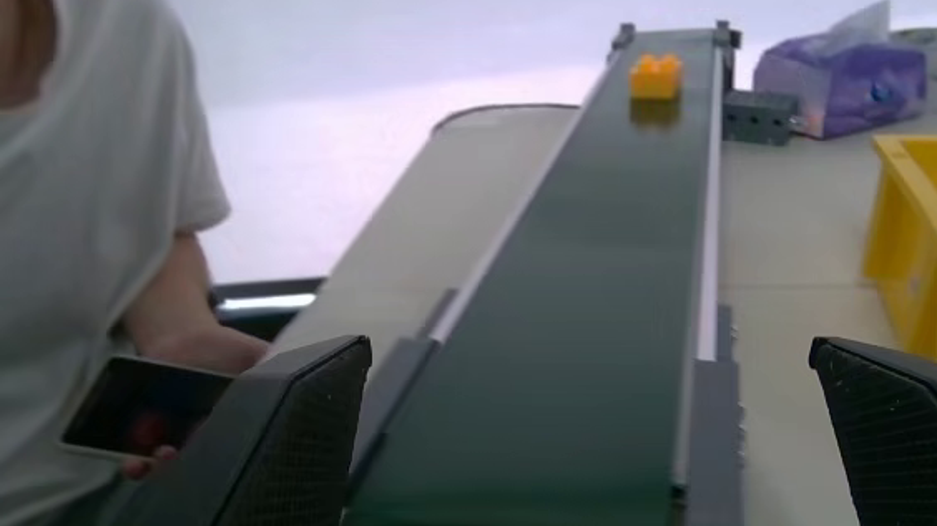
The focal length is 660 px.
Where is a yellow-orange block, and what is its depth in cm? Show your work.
Position in the image: (655, 75)
Opposite edges: (630, 77), (680, 77)
Size in pixels = 680 - 630 = 50 px
Real size ~ 3.6 cm
Distance from the camera = focal length * real size / size in pixels = 660 * 3.6 / 50 = 47.5 cm
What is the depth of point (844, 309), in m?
0.35
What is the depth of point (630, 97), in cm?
47.9
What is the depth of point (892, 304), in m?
0.33
